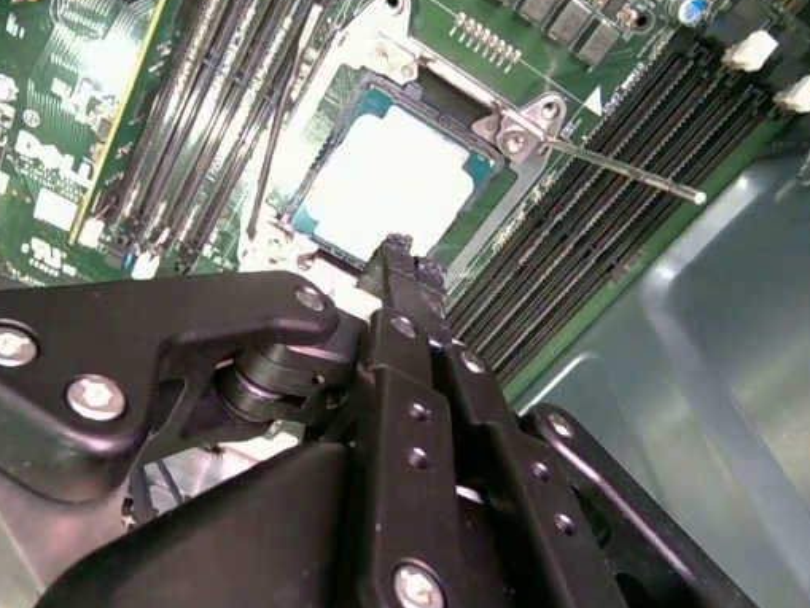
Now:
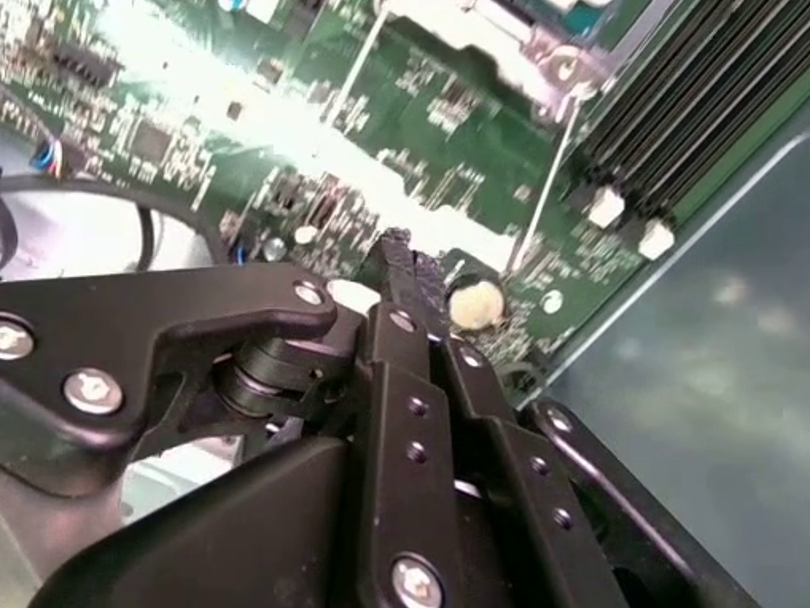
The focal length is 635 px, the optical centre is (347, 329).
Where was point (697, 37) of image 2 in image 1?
[493, 283]
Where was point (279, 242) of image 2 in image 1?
hidden
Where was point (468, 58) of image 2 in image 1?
hidden
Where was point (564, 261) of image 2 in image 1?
hidden
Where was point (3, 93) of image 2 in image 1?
out of view
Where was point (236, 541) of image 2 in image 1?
on the gripper
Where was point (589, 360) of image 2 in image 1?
hidden
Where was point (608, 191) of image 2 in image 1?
hidden
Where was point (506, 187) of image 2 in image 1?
hidden
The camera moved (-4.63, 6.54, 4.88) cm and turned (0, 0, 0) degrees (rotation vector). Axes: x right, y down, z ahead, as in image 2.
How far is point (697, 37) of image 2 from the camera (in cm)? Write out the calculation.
In image 1: (493, 283)
Lens distortion: small
With the camera's turn undone = (493, 283) rotated by (0, 0, 0) degrees = (493, 283)
Parallax in y = 283 - 37 = 246 px
Pixels from centre = 283 - 329 = -46 px
Depth = (focal length × move down - pixels from centre × move ahead) / parallax = (635 × 6.54 - (-46) × 4.88) / 246 = (4152.9 - (-224.48)) / 246 = 4377.38 / 246 = 17.8 cm
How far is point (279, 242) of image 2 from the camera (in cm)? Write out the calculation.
In image 1: hidden, so can't triangulate
Depth ≈ 22.1 cm
